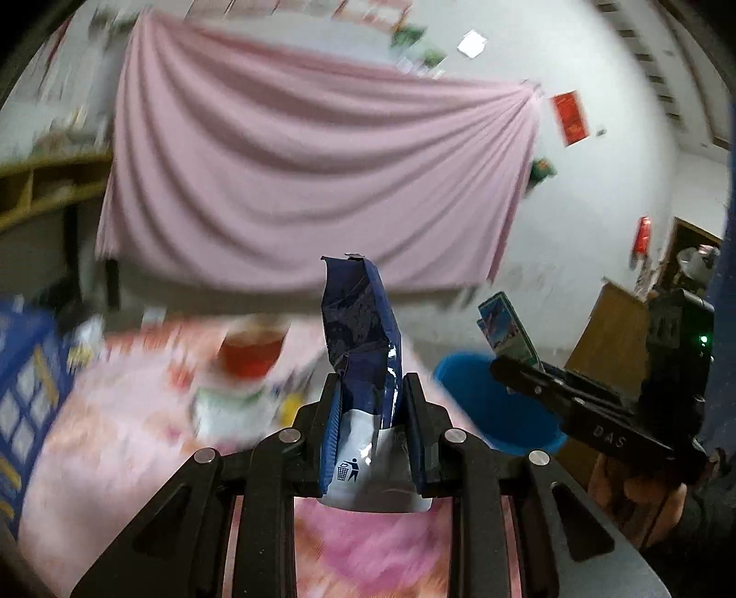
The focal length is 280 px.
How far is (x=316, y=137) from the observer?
35.02 inches

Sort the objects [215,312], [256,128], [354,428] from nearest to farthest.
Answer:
1. [354,428]
2. [256,128]
3. [215,312]

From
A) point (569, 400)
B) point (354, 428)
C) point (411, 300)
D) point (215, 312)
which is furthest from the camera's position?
point (411, 300)

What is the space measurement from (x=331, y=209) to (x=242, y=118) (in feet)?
1.67

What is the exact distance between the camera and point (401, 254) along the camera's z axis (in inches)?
46.26

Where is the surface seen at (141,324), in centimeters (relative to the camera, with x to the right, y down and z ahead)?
(-97.5, 6.2, 92.0)

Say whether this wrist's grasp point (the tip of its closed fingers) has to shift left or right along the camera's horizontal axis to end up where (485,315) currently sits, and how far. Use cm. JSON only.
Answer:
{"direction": "right", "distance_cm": 8.1}

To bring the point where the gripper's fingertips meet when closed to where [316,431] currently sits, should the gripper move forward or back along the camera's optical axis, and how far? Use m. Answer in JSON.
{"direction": "back", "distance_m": 0.054}

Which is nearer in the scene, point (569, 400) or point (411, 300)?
point (569, 400)

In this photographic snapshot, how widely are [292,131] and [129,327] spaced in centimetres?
102.7

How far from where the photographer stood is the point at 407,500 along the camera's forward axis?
0.259ft

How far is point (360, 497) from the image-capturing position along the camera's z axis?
0.08 metres

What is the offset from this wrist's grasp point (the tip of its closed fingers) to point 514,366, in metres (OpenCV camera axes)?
(0.096, 0.002, 0.035)

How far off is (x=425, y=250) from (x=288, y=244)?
57.7 centimetres

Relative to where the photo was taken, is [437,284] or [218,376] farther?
[437,284]

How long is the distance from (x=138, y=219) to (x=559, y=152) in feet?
6.90

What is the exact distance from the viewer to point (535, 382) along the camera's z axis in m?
0.15

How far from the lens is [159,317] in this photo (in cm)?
100.7

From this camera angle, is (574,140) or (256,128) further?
(574,140)

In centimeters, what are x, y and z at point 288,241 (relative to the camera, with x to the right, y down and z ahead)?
(-30.6, -26.2, 102.2)

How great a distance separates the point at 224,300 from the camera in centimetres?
113.6

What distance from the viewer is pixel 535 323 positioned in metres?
1.75

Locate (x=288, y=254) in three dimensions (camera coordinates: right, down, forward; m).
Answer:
(-0.308, -0.215, 1.037)

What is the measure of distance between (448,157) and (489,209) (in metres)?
0.31

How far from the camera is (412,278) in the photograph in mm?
1241

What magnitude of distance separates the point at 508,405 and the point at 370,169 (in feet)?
3.09

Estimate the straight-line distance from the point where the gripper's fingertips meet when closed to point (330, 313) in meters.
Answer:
0.05
